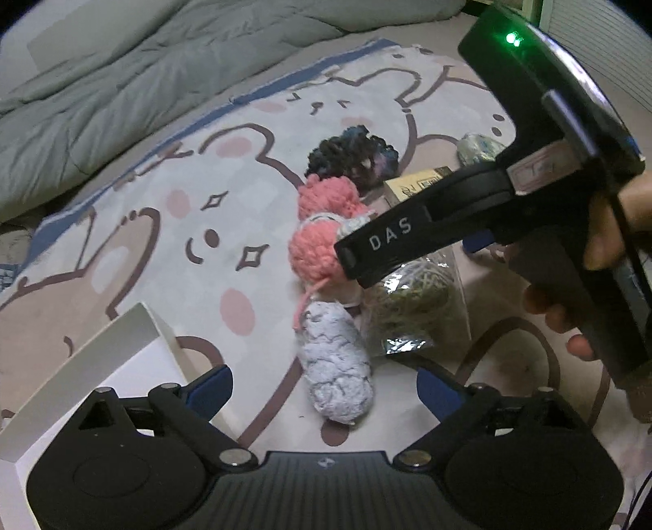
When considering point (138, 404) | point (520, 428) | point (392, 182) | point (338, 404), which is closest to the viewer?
point (520, 428)

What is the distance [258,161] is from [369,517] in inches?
14.44

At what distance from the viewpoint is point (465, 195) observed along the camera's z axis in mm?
99

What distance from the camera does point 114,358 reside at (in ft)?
0.740

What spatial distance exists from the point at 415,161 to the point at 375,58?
32.0cm

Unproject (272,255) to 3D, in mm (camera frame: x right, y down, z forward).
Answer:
(-48, -38, 269)

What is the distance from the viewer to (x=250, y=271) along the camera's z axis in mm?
265

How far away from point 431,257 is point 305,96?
0.357 meters

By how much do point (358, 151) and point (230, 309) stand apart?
0.620 feet

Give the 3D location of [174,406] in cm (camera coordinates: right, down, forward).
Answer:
(-4.6, 3.3, 8.1)

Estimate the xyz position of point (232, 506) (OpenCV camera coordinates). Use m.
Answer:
(-0.017, 0.038, 0.045)

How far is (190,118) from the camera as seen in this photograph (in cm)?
44.6

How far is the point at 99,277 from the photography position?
292 mm

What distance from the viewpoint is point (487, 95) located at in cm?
36.7

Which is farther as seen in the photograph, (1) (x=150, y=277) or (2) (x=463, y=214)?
(1) (x=150, y=277)

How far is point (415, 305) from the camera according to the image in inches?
7.73

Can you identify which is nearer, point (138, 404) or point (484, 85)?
point (138, 404)

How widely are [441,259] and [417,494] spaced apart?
0.186 meters

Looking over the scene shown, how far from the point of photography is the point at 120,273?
28.9cm

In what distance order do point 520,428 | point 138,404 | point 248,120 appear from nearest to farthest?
point 520,428 → point 138,404 → point 248,120

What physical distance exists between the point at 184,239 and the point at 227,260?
2.54 inches

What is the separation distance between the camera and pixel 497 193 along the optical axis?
3.68 inches

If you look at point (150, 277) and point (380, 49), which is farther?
point (380, 49)
